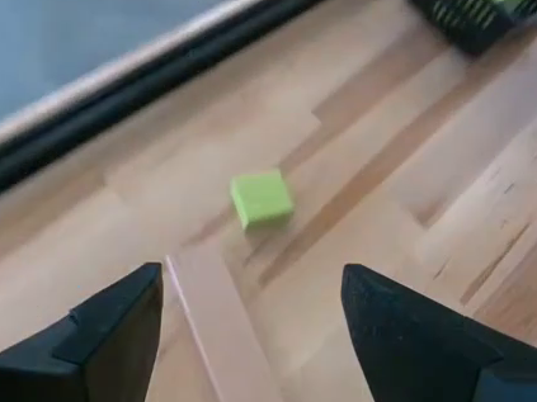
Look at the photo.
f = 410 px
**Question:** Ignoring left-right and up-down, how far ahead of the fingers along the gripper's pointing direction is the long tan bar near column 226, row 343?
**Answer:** Looks like 8.8 cm.

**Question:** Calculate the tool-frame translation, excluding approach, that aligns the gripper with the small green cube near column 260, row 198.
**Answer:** Move 1.2 cm right and 2.1 cm down.

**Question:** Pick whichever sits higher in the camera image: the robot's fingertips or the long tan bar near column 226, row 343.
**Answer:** In the camera image, the robot's fingertips appear higher than the long tan bar near column 226, row 343.

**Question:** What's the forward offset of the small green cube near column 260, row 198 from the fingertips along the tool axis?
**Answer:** Roughly 14.2 cm.

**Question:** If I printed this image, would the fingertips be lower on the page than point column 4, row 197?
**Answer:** Yes.

